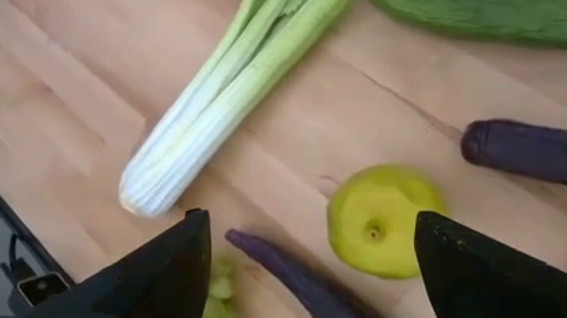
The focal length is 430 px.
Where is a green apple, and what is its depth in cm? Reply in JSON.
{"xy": [382, 220], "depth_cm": 25.2}
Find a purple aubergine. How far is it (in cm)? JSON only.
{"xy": [322, 302], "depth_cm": 30.2}
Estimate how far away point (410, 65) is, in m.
0.303
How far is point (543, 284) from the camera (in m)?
0.067
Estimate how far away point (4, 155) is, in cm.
49.9
